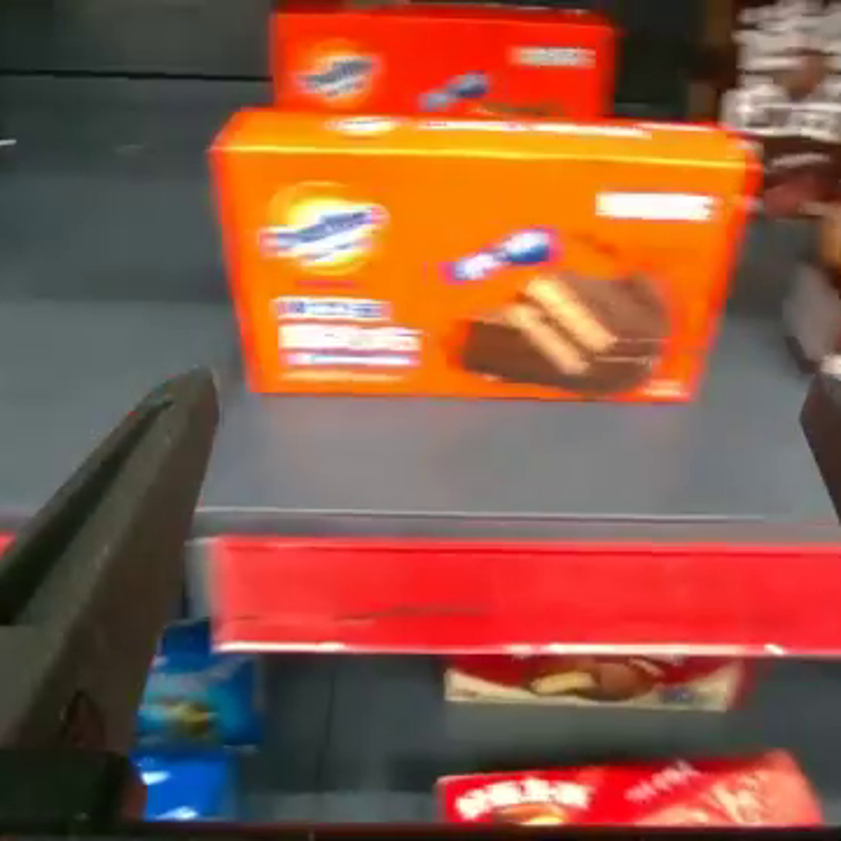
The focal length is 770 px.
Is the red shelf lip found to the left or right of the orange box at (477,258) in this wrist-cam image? Left.
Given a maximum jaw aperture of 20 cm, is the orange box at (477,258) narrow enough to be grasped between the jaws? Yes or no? Yes.
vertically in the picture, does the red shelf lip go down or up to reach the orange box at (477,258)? Up.
